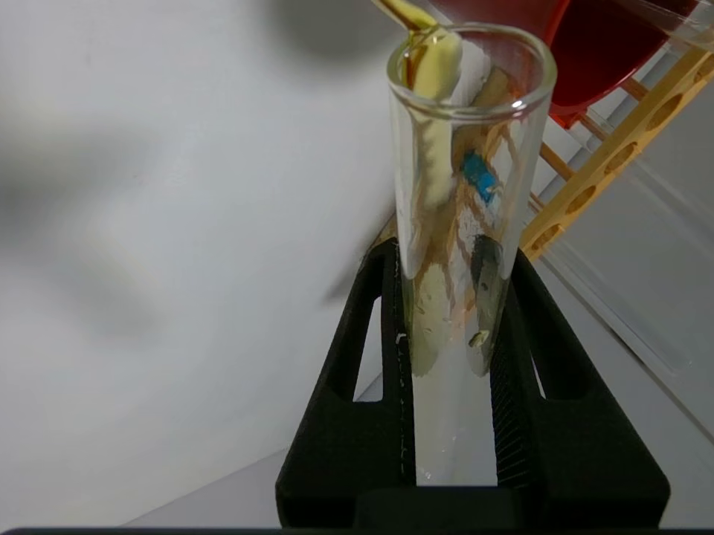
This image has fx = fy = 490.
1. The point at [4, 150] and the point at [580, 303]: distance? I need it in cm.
Best guess: 45.4 cm.
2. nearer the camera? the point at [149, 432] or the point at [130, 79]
Going with the point at [130, 79].
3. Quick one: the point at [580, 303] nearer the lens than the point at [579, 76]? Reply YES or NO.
NO
